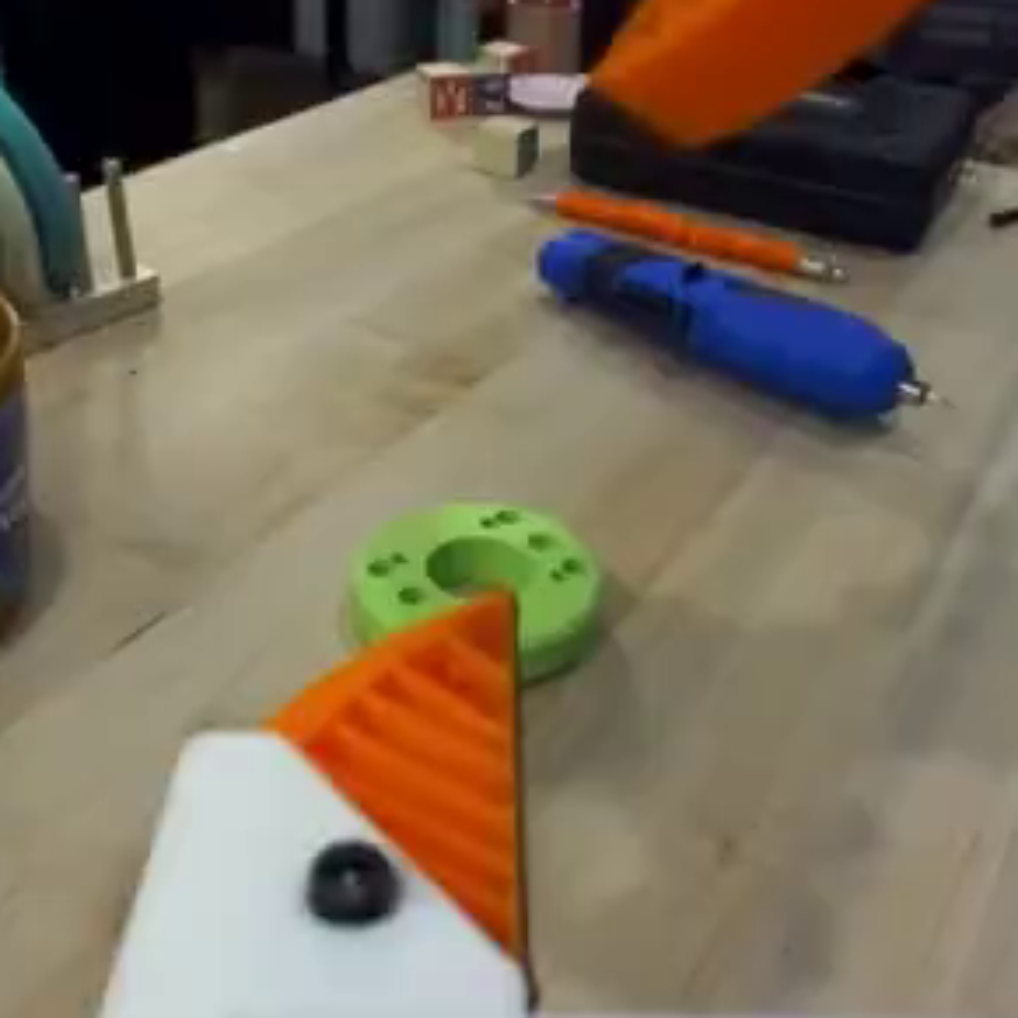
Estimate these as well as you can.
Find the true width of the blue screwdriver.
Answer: About 4.4 cm.
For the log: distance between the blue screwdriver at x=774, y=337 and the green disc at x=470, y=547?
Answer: They're about 20.6 cm apart.
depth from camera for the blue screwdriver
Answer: 58.5 cm, roughly.
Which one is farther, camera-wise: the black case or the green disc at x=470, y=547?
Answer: Looks like the black case.
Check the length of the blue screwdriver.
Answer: Best guess, 21.5 cm.
